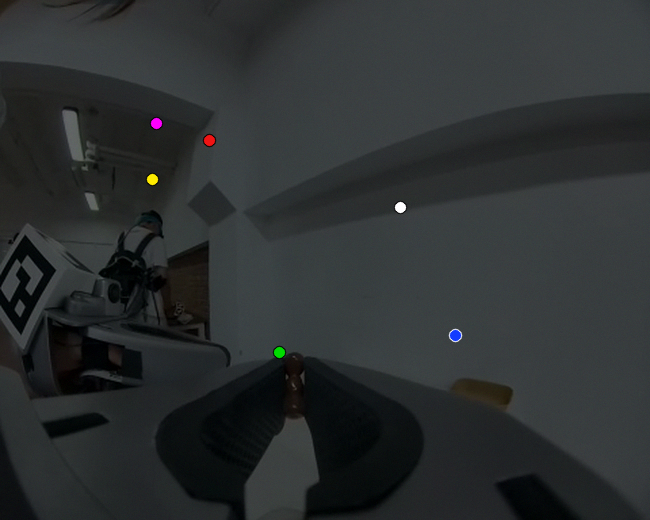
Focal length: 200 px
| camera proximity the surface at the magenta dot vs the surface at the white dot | surface at the white dot |
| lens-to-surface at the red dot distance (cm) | 102.0 |
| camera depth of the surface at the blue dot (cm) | 57.1 |
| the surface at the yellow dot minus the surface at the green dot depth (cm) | 204.4 |
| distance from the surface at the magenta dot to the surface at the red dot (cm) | 209.1 |
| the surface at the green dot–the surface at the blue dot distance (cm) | 84.5 |
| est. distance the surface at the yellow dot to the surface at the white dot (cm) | 462.8 |
